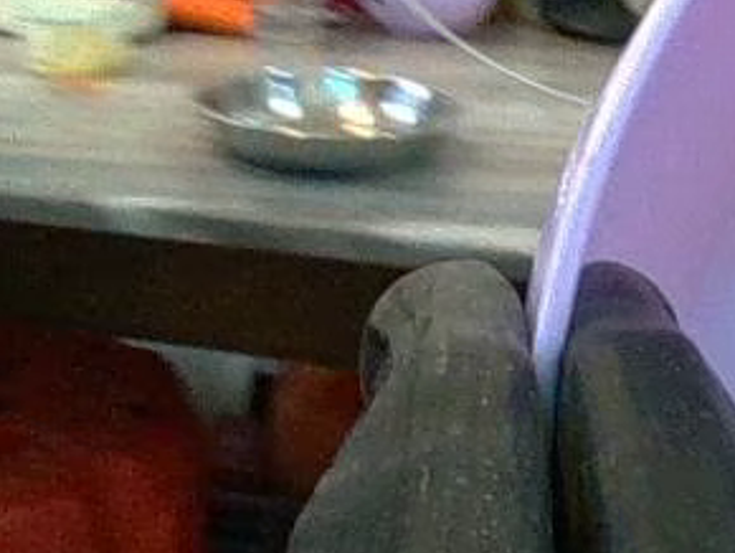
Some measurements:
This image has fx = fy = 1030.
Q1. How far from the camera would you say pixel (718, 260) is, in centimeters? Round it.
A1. 11 cm.

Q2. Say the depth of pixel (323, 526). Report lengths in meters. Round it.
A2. Roughly 0.06 m from the viewpoint.

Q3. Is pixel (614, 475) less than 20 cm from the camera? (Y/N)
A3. Y

